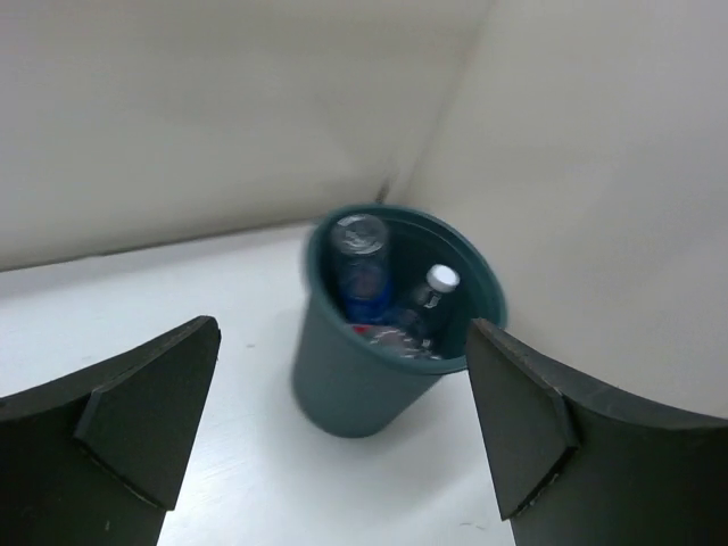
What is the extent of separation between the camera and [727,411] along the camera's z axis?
1.861 feet

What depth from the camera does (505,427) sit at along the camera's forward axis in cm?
10.8

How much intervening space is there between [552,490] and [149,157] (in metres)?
0.644

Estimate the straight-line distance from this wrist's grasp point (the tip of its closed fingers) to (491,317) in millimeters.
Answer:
377

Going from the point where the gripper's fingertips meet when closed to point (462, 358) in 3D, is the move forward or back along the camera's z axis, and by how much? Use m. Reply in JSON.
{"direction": "forward", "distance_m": 0.267}

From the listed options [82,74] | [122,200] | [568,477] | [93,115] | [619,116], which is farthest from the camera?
[122,200]

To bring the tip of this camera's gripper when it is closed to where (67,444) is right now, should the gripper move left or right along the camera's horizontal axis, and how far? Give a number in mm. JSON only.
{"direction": "left", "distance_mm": 44}

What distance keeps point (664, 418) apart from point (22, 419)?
96 mm

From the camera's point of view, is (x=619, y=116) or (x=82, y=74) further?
(x=619, y=116)

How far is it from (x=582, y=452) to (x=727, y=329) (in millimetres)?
636

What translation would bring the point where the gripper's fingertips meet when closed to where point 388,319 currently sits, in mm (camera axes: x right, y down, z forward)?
(48, 37, 433)

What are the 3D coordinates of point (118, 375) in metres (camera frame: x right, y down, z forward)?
(-0.050, 0.021, 0.093)

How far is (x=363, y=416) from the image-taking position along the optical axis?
53.4cm

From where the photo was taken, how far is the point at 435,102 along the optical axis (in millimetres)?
799

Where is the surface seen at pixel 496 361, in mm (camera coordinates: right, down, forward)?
(36, 21, 114)

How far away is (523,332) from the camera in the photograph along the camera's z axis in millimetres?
791

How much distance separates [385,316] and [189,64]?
1.285 feet

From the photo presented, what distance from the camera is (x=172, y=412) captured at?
11.5 centimetres

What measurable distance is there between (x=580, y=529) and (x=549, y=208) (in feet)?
2.266

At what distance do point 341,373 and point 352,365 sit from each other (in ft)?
0.095

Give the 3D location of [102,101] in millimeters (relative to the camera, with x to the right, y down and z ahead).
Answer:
(-296, -205, 517)

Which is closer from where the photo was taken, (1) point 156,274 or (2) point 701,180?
(2) point 701,180

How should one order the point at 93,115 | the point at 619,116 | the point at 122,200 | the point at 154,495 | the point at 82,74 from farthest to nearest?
the point at 122,200, the point at 619,116, the point at 93,115, the point at 82,74, the point at 154,495

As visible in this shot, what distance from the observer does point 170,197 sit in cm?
67.4

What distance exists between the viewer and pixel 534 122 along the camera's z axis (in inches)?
26.83

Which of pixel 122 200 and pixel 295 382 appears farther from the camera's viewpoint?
pixel 122 200

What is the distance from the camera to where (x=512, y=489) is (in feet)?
0.339
